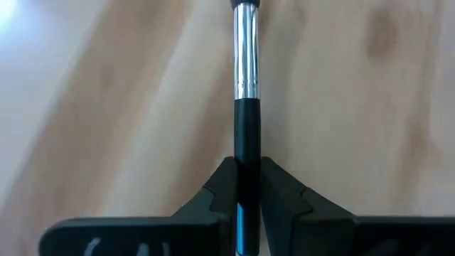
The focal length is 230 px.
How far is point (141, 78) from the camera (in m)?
0.11
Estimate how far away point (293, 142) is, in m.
0.11
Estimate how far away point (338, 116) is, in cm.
11.2
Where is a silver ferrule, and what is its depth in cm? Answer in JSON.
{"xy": [245, 11], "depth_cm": 10.5}
